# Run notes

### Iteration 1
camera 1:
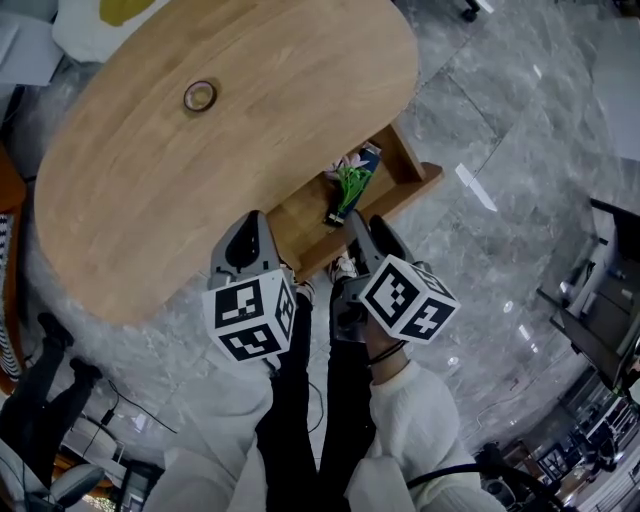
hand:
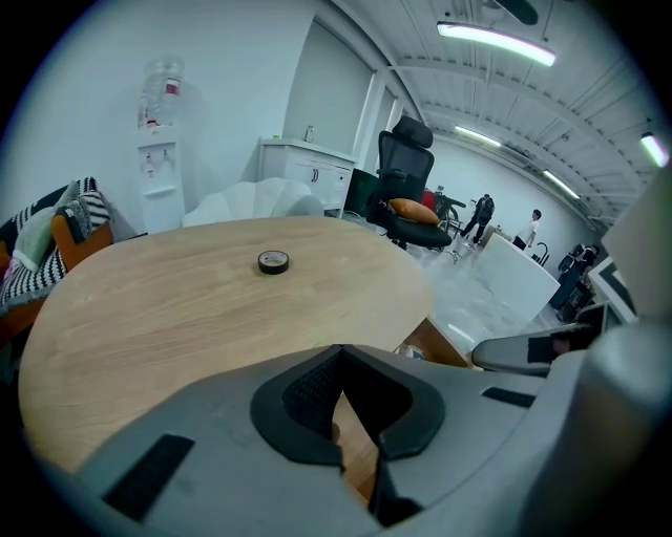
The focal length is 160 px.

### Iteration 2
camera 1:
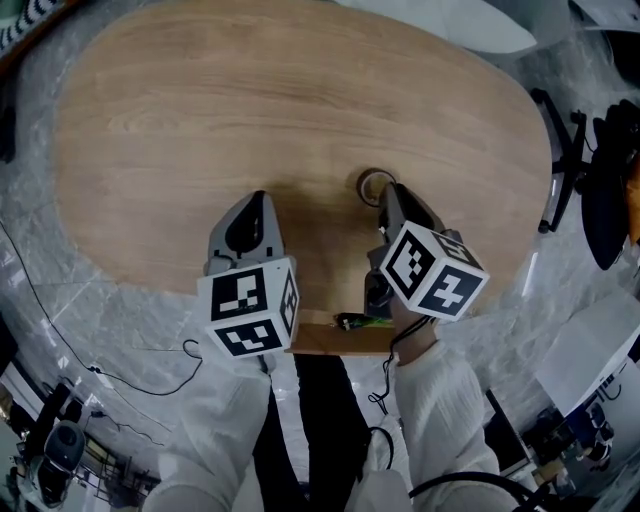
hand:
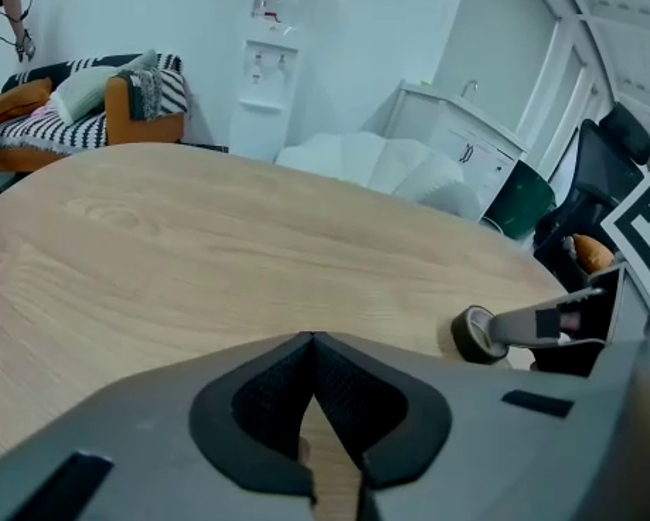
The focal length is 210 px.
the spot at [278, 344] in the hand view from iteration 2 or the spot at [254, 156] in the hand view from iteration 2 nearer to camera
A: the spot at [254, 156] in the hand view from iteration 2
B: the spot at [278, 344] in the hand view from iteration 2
B: the spot at [278, 344] in the hand view from iteration 2
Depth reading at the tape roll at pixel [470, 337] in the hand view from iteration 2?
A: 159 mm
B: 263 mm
A: 159 mm
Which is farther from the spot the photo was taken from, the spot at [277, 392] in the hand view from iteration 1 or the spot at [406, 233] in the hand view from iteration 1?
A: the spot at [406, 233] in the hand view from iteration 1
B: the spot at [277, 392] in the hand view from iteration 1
A: the spot at [406, 233] in the hand view from iteration 1
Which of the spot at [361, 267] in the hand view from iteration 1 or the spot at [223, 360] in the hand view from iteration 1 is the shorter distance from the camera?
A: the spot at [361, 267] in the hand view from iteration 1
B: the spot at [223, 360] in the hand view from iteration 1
B: the spot at [223, 360] in the hand view from iteration 1
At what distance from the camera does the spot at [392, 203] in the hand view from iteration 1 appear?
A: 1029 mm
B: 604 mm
A: 1029 mm
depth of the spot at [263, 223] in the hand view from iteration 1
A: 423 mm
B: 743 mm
A: 423 mm
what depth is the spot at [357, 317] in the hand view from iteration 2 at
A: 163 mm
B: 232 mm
A: 163 mm
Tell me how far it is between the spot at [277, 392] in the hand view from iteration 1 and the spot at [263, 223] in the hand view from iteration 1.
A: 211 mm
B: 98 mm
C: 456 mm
C: 456 mm
